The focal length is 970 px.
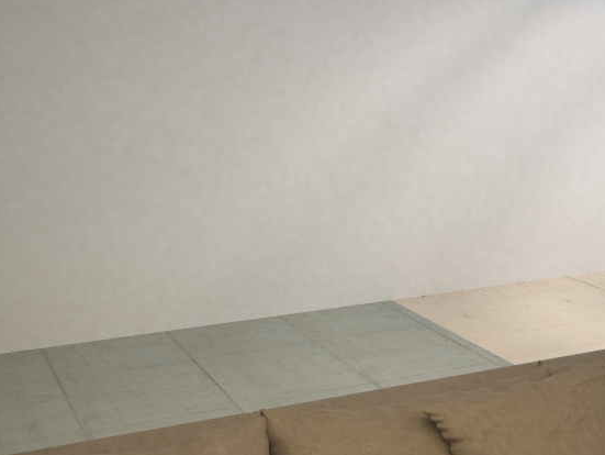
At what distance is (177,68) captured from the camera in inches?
179

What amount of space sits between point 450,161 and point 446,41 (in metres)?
0.64

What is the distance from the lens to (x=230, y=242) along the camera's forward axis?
4810 millimetres

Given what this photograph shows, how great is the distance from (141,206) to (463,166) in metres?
1.79

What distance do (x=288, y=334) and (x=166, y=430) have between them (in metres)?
2.65

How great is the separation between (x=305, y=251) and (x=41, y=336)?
1.36 m

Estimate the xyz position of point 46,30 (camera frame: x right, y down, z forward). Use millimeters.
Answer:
(-1139, -877, 4281)

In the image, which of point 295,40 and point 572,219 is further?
point 572,219

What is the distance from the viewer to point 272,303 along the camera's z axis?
4.96 m

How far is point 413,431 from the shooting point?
200 centimetres

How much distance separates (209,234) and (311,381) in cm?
104

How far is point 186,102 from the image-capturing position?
15.1 feet

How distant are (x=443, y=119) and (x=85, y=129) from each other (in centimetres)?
190

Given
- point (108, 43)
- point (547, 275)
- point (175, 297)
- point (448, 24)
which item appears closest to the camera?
point (108, 43)

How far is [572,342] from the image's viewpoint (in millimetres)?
4505

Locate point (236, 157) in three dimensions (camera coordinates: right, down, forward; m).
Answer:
(-0.32, -0.34, 4.74)

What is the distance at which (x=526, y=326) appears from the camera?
4.74 metres

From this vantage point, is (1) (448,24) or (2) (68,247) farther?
(1) (448,24)

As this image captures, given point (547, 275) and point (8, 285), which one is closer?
point (8, 285)

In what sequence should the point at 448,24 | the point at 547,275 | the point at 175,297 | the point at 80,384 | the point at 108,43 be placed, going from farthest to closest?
1. the point at 547,275
2. the point at 448,24
3. the point at 175,297
4. the point at 108,43
5. the point at 80,384

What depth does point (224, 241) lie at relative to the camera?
4.80 metres

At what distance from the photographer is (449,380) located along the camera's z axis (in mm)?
2287

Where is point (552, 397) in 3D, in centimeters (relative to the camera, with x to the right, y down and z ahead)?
(52, 35, 204)
